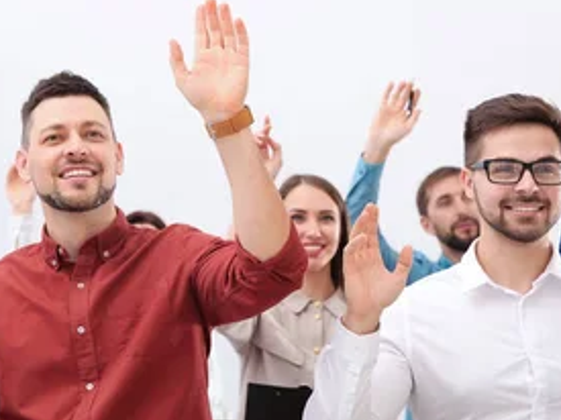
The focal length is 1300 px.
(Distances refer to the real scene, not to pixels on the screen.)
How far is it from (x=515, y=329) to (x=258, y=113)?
120 inches

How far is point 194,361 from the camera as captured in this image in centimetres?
253

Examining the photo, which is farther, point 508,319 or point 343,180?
point 343,180

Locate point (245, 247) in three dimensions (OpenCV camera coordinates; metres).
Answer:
(-0.06, 0.07, 2.29)

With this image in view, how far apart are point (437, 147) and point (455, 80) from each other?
29 centimetres

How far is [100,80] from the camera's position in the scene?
5493mm

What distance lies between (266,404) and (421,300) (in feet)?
1.88

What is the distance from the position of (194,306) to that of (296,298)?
1026 millimetres

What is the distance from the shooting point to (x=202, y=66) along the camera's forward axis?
2.27 m

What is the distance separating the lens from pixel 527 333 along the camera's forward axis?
8.33 ft

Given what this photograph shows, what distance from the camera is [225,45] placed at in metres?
2.31

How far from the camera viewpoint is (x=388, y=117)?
152 inches

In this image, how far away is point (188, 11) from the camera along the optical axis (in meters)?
5.55

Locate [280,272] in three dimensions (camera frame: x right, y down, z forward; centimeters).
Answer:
(0, 11, 228)

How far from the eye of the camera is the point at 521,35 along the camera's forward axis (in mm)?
5405

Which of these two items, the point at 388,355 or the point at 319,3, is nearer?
the point at 388,355

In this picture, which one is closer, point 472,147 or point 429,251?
point 472,147

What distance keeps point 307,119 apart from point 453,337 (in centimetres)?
297

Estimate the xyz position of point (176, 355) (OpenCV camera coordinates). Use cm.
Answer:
(-20, 28, 251)

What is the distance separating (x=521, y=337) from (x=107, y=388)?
803 millimetres

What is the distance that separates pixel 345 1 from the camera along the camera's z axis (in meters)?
5.52
